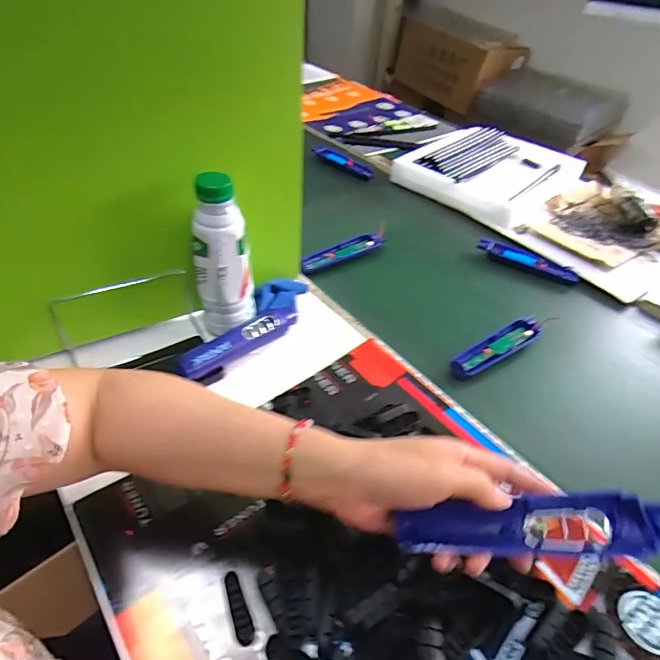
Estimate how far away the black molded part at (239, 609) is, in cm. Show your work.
Edge pixels: (230, 571), (248, 646)
Actual span ≈ 5.9 cm
Span in pixels = √((248 - 230)² + (646 - 571)²) = 77 px
Focal length ≈ 430 px
Distance = focal length · actual span / span in pixels = 430 · 5.9 / 77 = 32.9 cm
